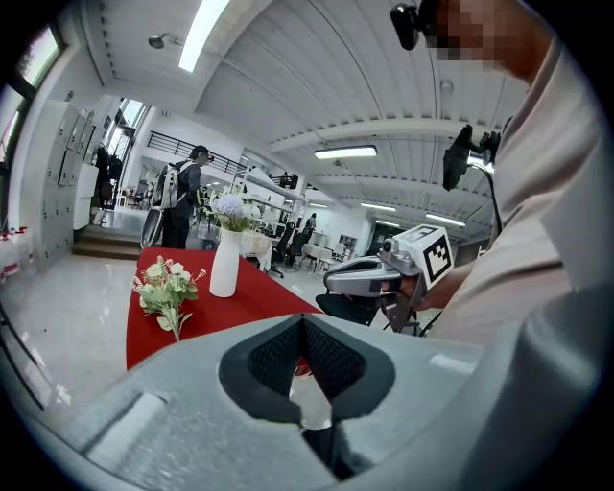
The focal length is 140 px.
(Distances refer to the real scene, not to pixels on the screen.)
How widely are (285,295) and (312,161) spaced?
391.3cm

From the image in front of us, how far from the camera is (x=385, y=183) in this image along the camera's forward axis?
10.750 ft

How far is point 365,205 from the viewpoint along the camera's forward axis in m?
4.607

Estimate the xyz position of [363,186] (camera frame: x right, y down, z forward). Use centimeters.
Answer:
(187.6, -177.3, 415.3)

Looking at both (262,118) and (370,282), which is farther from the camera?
(262,118)

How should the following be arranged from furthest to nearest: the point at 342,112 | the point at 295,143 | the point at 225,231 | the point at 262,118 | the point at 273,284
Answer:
the point at 295,143 > the point at 262,118 > the point at 342,112 > the point at 273,284 > the point at 225,231

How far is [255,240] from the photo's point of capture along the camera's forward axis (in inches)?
86.81

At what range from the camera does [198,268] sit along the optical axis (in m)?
0.599

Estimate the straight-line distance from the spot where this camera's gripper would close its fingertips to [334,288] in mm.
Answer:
101

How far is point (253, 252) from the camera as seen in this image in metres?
2.234

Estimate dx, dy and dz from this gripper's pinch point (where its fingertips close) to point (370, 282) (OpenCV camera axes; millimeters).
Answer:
(87, 1, 79)

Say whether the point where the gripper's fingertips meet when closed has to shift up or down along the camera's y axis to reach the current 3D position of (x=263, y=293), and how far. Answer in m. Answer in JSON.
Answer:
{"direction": "down", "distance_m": 0.161}

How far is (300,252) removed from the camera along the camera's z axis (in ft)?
11.551

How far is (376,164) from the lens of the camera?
279.1 centimetres

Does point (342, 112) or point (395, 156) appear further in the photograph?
point (395, 156)

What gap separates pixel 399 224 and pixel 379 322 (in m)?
3.841

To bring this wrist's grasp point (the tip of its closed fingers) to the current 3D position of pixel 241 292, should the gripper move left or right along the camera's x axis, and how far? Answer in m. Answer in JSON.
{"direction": "left", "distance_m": 0.255}

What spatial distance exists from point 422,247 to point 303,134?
3191 mm

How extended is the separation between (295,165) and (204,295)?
4286 millimetres

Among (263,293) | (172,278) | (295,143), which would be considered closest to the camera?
(172,278)

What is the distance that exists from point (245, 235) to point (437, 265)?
2.176 metres

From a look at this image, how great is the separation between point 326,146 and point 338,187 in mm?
2350

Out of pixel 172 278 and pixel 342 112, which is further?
pixel 342 112

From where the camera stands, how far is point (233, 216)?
39.1 cm

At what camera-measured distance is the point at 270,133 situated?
107.16 inches

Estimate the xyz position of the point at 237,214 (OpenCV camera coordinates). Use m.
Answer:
(-0.186, -0.083, 0.391)

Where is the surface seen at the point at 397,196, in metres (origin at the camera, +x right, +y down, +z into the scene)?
(2.913, -1.457, 3.882)
